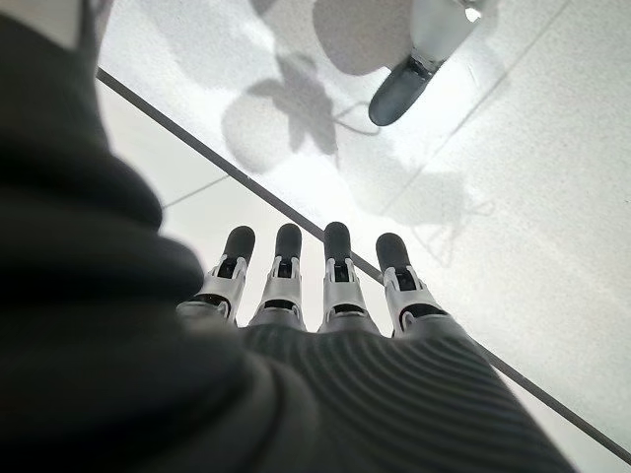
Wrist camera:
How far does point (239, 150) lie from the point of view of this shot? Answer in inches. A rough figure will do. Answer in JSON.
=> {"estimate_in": 24}
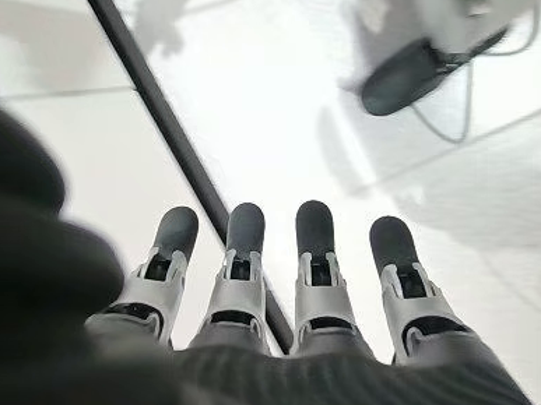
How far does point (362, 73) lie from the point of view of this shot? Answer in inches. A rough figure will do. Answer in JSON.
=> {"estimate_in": 23}
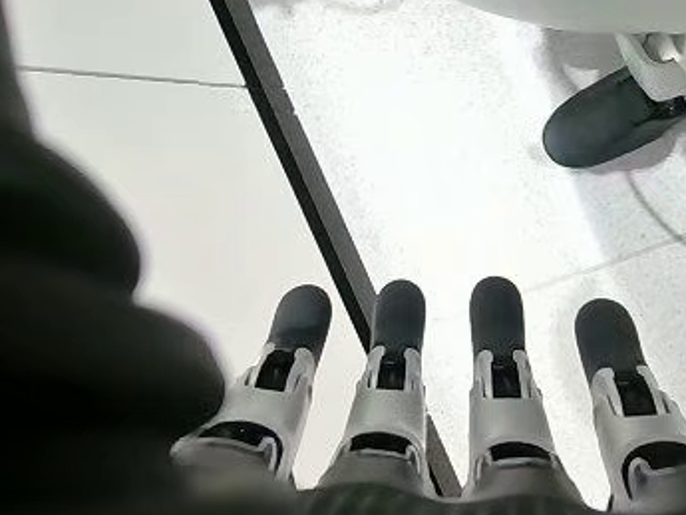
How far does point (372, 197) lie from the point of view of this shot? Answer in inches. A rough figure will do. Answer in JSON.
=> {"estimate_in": 25}
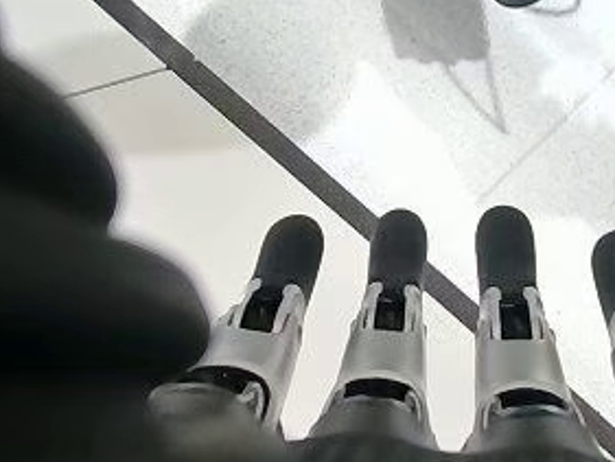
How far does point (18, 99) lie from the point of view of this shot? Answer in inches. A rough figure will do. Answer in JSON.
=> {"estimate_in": 3}
